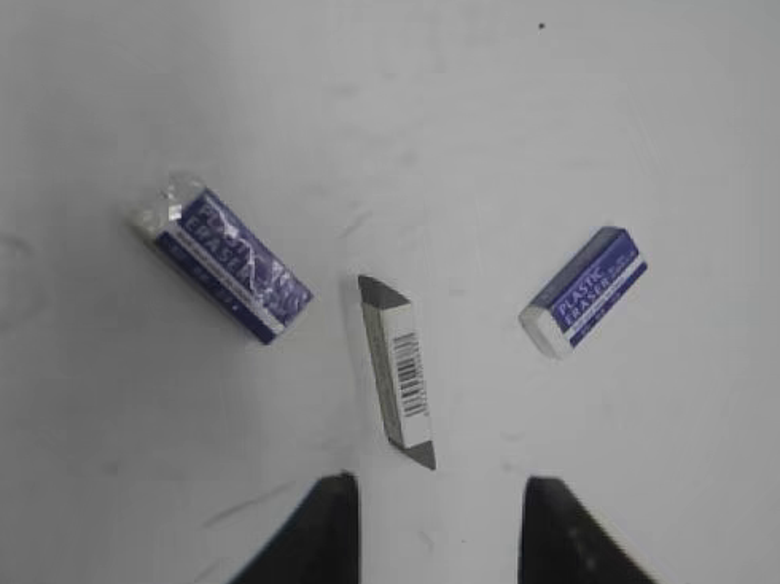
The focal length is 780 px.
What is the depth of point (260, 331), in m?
0.21
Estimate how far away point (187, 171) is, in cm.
20.5
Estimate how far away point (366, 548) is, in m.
0.26
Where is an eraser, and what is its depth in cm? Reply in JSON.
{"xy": [567, 309], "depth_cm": 26.2}
